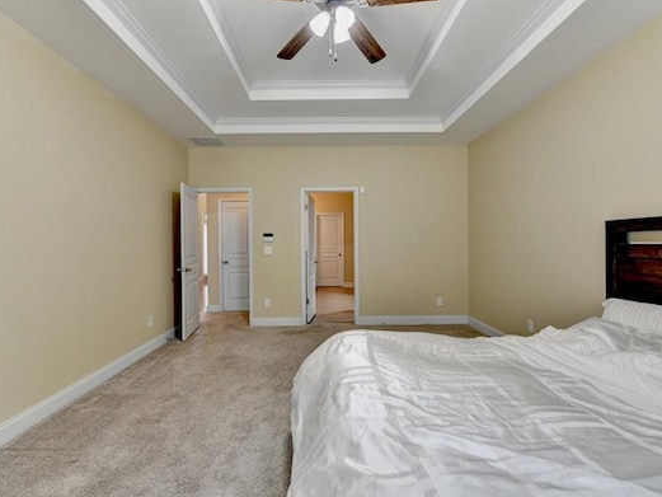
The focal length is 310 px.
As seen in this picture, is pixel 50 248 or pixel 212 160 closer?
pixel 50 248

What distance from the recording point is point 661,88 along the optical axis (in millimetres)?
1865

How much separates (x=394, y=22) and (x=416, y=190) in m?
2.37

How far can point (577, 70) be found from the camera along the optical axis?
2.48m

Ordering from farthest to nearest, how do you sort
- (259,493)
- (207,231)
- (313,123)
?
(207,231) → (313,123) → (259,493)

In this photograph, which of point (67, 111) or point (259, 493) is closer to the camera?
point (259, 493)

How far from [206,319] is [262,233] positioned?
1733 mm

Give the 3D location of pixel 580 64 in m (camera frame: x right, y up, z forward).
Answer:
(1.95, 1.44, 2.41)

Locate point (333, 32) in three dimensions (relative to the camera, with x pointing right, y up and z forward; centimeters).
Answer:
(2, 148, 215)

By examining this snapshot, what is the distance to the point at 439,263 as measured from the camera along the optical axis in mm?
4535

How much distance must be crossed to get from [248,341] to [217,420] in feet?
5.80

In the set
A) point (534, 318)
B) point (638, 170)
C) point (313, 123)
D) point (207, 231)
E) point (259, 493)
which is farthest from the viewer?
point (207, 231)

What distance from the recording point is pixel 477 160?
13.8 feet

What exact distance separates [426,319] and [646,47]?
11.5 feet

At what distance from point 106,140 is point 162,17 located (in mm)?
1290

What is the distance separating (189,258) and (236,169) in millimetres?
1419

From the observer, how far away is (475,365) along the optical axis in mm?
1523

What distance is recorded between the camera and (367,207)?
4.54m

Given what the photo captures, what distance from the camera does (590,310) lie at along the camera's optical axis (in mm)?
2399

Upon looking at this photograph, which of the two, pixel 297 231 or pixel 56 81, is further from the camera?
pixel 297 231

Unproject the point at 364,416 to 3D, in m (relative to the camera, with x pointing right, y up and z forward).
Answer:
(0.12, -0.58, 1.08)

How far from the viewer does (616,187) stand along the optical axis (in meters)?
2.17

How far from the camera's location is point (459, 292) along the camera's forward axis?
4519 millimetres
